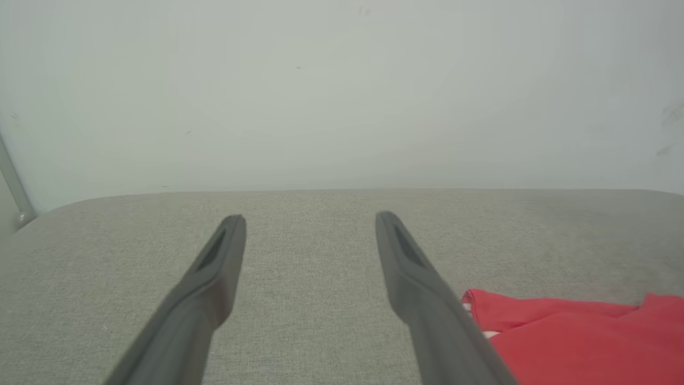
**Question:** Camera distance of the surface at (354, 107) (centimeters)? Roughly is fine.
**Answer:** ~63 cm

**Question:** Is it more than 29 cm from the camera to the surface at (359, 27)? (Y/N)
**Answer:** Y

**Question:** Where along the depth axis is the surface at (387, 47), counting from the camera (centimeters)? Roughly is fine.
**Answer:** ~58 cm

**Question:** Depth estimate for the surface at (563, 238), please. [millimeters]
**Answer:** ~405 mm

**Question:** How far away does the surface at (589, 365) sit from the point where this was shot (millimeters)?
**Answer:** ~226 mm

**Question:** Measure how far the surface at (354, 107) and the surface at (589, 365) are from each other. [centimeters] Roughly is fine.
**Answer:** ~51 cm

